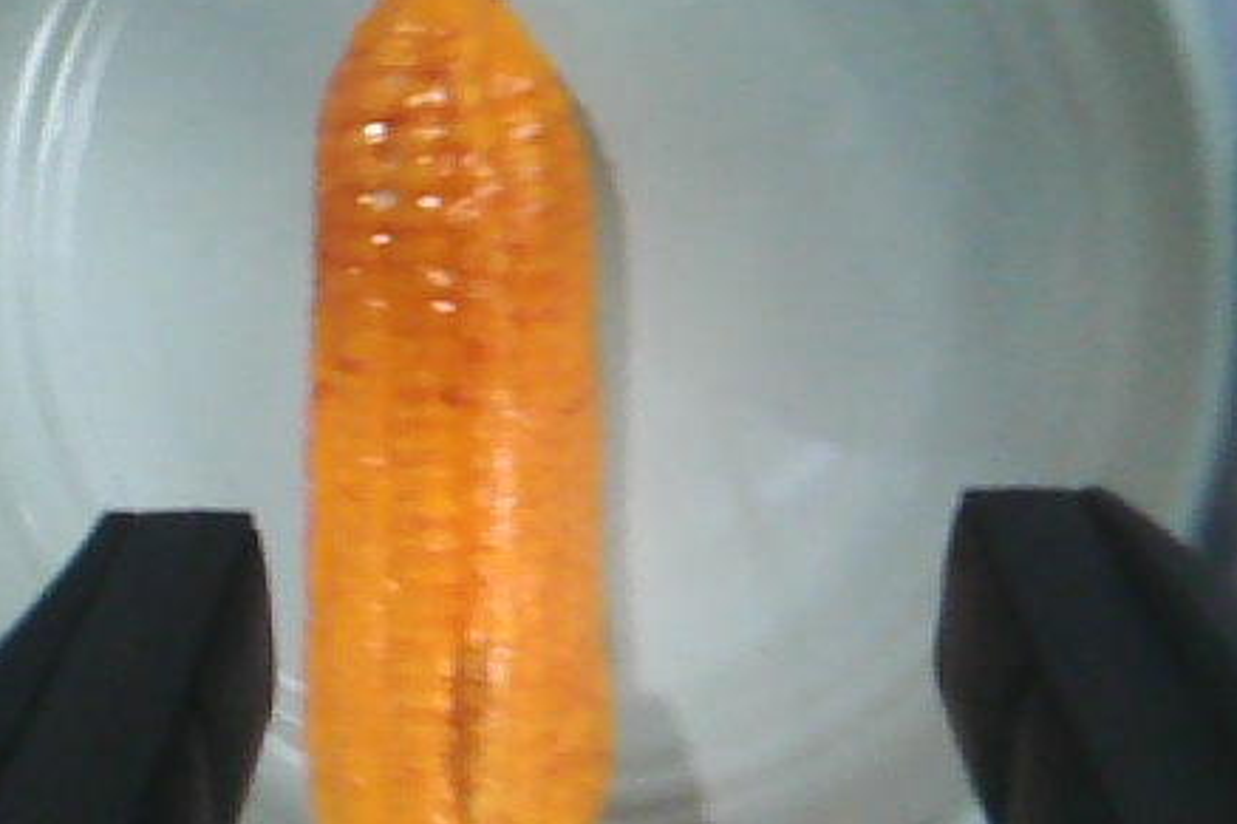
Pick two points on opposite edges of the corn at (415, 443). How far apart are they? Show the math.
True size ≈ 3.9 cm
Endpoints: (309, 443), (601, 443)
Size in pixels = 601 - 309 = 292 px
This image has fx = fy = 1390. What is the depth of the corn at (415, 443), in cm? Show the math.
Distance from the camera = focal length × true size / size in pixels = 1390 × 3.9 / 292 = 18.6 cm
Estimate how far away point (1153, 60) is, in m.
0.164
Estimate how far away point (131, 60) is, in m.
0.220
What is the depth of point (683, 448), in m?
0.207
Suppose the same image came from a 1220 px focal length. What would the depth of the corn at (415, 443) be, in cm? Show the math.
Distance from the camera = focal length × true size / size in pixels = 1220 × 3.9 / 292 = 16.3 cm
